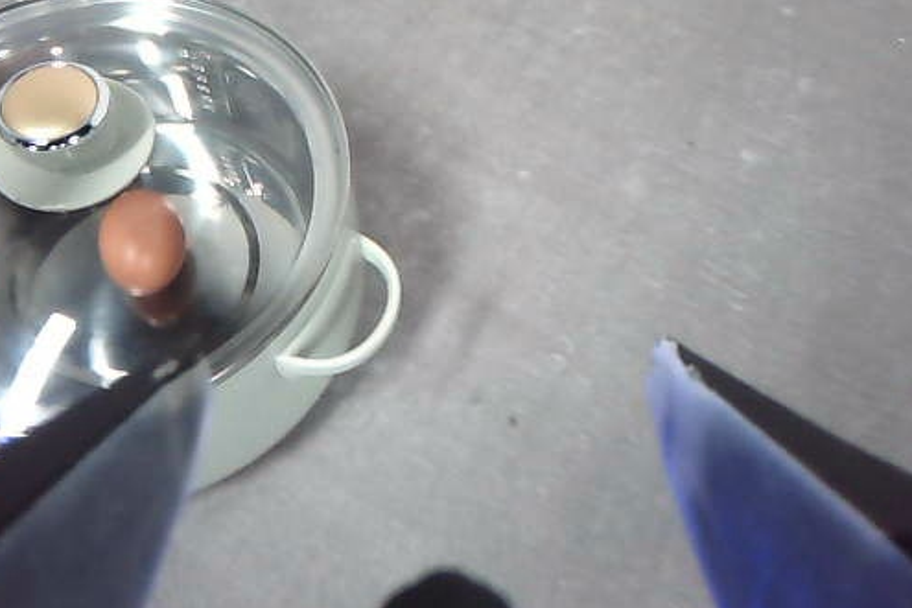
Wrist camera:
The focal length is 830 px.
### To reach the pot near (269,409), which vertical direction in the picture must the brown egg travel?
Down

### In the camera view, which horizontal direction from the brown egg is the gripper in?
Right

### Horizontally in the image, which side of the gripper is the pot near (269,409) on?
Left

